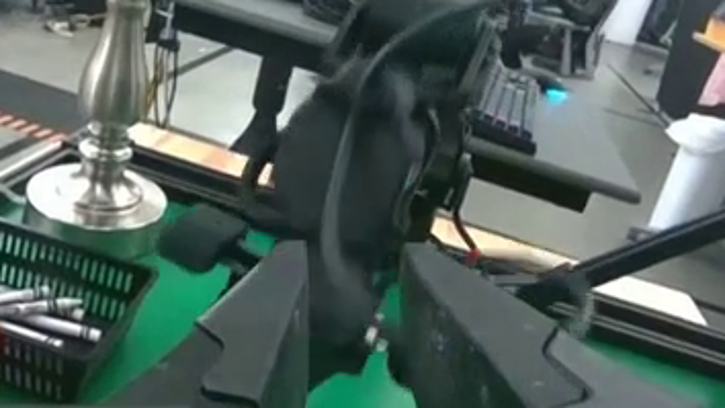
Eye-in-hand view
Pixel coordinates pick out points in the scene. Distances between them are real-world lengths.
- How far off is the spot at (17, 359) from the spot at (261, 44)? Reply in plain English.
- Taking depth into account, the spot at (261, 44) and the spot at (17, 359) are 70.0 centimetres apart.
- For this image, determine the depth of the spot at (13, 169). Reply in plain English.
- From the lens, the spot at (13, 169) is about 61.3 centimetres away.
- camera distance: the spot at (261, 44) less than the spot at (17, 359)? Write 1 for yes and 0 for no.
- 0
- What's the distance to the spot at (60, 300) from the camera position? Reply in plain English.
- The spot at (60, 300) sits 46.9 centimetres from the camera.
